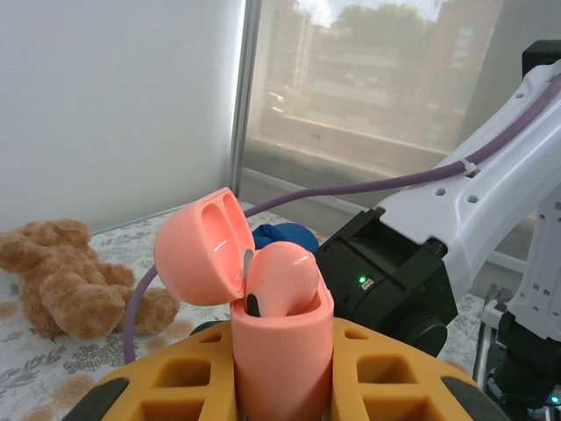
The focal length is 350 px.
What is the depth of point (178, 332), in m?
0.496
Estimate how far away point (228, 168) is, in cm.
106.1
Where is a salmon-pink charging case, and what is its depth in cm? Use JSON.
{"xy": [283, 354], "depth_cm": 6.3}
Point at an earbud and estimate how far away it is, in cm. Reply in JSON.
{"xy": [283, 275], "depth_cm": 6.8}
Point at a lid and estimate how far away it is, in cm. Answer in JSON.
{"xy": [202, 245], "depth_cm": 6.5}
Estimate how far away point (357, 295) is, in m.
0.192
